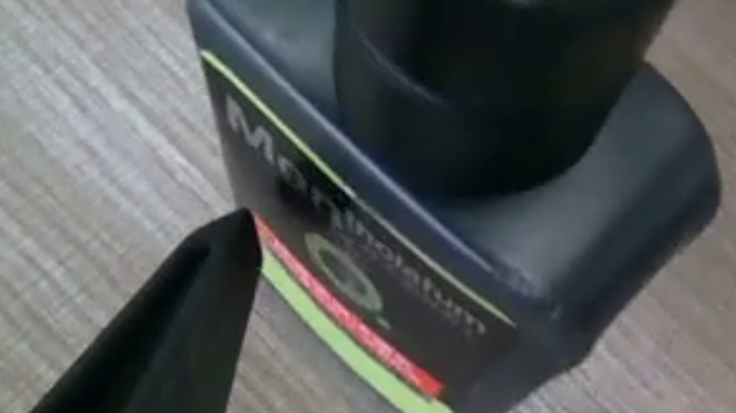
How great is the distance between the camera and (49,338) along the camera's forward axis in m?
0.177

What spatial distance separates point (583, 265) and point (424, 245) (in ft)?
0.057

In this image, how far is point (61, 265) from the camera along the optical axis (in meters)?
0.183

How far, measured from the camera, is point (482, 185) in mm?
83

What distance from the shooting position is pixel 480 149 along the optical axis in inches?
2.96

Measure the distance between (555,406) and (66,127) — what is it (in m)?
0.125

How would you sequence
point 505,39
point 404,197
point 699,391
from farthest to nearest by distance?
point 699,391 → point 404,197 → point 505,39

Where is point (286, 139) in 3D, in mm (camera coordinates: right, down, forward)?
(-9, -7, 96)

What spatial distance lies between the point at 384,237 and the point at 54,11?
0.468ft

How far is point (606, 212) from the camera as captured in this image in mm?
86

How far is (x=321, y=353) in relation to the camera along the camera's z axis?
18.0 cm

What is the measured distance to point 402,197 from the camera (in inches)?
3.41

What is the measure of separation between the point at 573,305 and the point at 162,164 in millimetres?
131

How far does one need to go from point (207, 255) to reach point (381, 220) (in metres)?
0.029

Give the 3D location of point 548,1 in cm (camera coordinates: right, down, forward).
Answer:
(1.2, -1.4, 5.6)

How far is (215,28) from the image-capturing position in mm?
90

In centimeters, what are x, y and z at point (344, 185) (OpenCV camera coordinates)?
(-0.2, -0.2, 9.3)

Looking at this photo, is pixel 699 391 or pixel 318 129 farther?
pixel 699 391

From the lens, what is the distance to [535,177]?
83 mm

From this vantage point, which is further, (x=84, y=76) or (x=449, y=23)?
(x=84, y=76)

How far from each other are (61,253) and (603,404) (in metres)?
0.122

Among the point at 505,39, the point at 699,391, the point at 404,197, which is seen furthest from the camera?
the point at 699,391

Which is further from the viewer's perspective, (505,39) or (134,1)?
(134,1)
